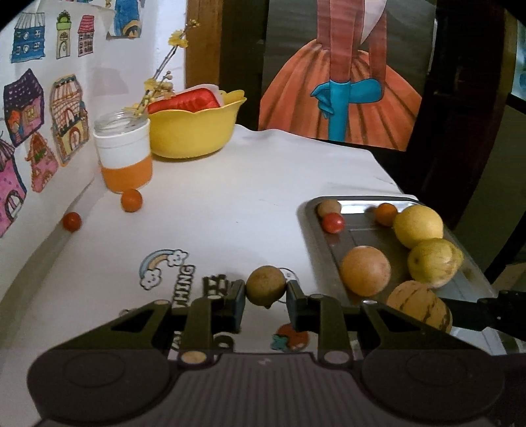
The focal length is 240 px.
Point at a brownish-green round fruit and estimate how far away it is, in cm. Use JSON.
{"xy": [265, 286], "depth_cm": 15.2}
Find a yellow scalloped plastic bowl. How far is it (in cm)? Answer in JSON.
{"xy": [179, 134], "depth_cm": 33.7}
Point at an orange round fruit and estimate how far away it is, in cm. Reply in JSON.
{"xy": [386, 212], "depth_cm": 28.2}
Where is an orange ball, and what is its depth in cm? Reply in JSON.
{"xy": [130, 199], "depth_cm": 26.9}
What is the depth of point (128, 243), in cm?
23.7
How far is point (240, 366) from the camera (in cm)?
5.4
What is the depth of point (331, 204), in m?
0.288
